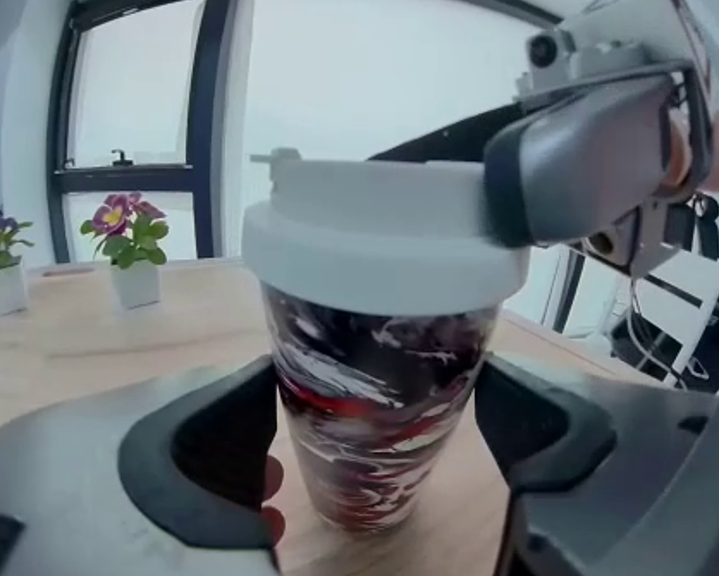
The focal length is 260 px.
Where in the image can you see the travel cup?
(374, 404)
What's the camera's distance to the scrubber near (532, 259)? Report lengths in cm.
not visible
